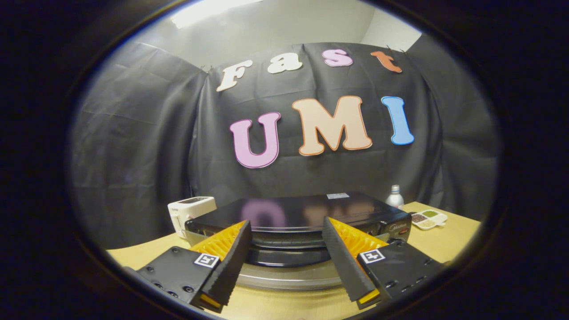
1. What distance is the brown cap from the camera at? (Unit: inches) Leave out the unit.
Not found
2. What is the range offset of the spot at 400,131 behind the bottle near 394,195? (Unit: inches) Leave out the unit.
8.2
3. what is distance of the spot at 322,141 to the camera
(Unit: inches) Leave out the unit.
25.2
